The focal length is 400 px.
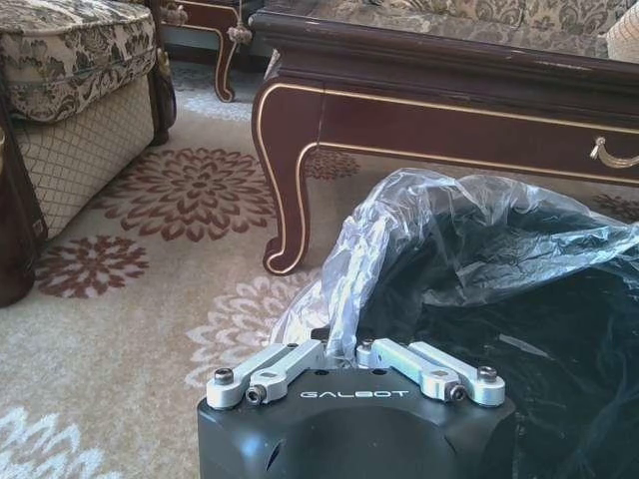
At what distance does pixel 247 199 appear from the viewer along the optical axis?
1.15 meters

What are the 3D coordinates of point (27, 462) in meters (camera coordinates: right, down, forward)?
(-0.382, 0.284, 0.510)

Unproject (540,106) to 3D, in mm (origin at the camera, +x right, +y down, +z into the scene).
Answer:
(377, -237, 668)

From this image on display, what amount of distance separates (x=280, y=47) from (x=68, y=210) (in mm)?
602

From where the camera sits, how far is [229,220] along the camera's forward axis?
104.8cm

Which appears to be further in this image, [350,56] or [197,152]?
[197,152]

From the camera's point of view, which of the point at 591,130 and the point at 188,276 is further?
the point at 188,276

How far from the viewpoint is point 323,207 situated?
3.829ft

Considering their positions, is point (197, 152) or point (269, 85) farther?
point (197, 152)

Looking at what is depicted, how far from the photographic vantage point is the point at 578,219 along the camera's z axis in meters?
0.24

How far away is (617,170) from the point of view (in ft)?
2.42

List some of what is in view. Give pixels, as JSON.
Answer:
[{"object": "thin plastic liner", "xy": [418, 230]}]

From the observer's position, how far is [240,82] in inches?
87.12

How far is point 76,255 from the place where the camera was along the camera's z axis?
85.5cm

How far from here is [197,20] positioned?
1.70 meters

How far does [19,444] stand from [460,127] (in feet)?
2.71

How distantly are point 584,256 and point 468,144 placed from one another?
1.726 ft

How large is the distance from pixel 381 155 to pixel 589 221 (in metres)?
0.51
